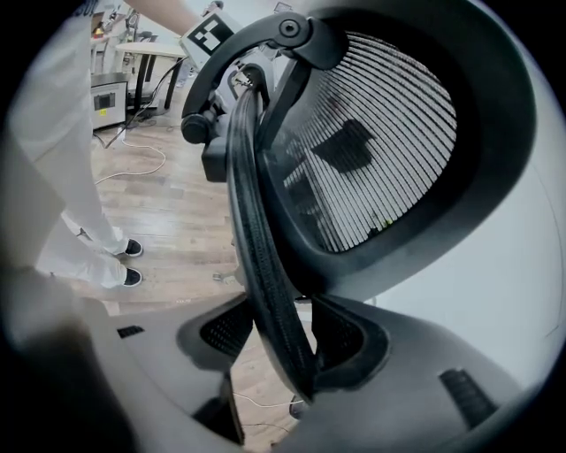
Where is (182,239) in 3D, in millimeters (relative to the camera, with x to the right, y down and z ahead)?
(-646, 87, 733)

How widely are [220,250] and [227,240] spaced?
9.8cm

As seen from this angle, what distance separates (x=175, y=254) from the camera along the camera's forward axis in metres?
0.67

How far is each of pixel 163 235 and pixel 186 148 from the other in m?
0.85

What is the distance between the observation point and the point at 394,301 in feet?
2.06

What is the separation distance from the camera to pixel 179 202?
79.2cm

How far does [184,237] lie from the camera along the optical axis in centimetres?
74.4

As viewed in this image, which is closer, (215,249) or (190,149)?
(215,249)

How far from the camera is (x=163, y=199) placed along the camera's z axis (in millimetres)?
723

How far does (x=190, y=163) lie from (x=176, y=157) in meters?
0.13

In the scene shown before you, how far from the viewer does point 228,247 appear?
943 mm

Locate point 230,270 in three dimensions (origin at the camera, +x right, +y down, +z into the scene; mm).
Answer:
(-387, 325, 907)

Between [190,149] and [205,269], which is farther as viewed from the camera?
[190,149]

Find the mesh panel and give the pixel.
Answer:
(371, 149)

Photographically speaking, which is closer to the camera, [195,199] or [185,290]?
[185,290]

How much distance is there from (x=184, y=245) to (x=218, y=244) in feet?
0.77

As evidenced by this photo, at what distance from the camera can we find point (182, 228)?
0.76 meters

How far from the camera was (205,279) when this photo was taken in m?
0.76
